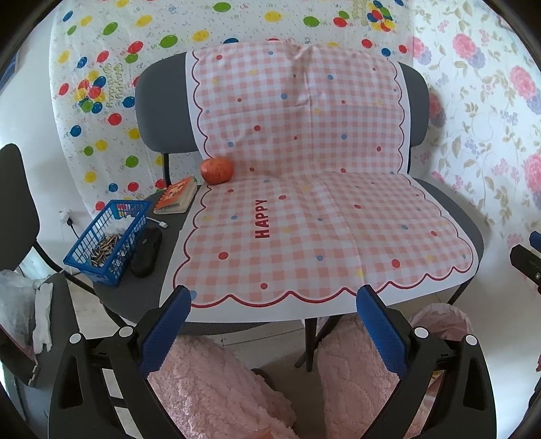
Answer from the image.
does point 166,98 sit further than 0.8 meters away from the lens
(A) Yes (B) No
B
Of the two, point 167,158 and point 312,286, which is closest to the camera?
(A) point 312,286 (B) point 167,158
A
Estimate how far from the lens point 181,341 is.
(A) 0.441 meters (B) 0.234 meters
B
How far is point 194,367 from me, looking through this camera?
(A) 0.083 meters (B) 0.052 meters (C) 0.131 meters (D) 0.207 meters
D
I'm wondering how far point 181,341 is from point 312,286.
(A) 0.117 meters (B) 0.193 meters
B
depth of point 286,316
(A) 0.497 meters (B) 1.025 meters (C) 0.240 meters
C
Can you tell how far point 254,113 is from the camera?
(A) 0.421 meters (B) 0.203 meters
A
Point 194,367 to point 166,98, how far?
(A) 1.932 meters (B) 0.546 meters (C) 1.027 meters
B
